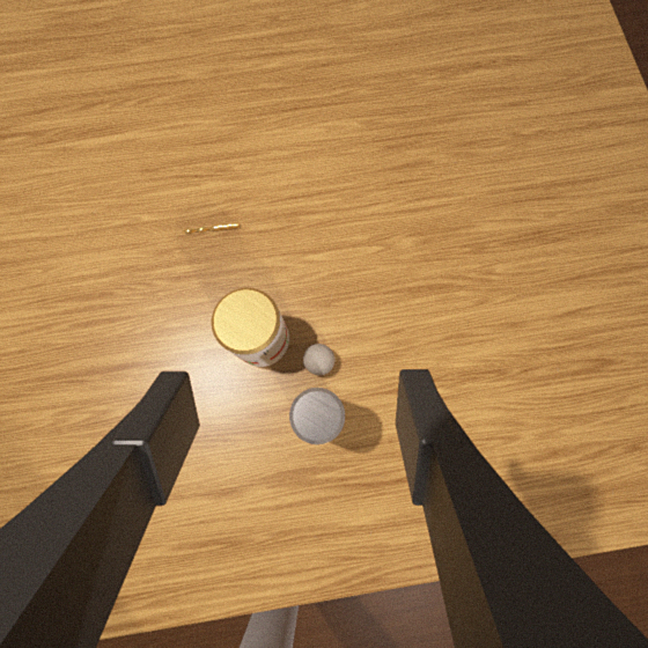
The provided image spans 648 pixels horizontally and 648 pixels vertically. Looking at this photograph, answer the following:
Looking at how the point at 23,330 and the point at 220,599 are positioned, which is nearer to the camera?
the point at 220,599

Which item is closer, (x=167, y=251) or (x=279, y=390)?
(x=279, y=390)

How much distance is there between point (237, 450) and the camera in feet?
1.581

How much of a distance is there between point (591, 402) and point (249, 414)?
1.442 ft

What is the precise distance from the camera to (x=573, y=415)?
48.9cm

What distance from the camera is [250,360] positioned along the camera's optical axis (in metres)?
0.445

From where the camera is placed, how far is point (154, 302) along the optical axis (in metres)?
0.528

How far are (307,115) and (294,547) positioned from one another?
23.87 inches

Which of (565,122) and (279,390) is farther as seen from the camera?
(565,122)

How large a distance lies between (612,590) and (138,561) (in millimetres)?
1450

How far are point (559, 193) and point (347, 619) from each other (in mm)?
1292

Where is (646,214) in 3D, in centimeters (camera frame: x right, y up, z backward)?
(46.4, 15.8, -55.4)

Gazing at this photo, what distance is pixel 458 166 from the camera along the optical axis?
0.574 m

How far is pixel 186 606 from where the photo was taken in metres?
0.443

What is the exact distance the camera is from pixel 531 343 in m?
0.511

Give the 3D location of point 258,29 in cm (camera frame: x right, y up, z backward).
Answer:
(-10.8, 48.7, -63.6)

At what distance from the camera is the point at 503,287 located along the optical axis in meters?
0.530

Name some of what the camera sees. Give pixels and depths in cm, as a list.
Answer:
- can (317, 415): 36.1 cm
- ball (318, 359): 46.8 cm
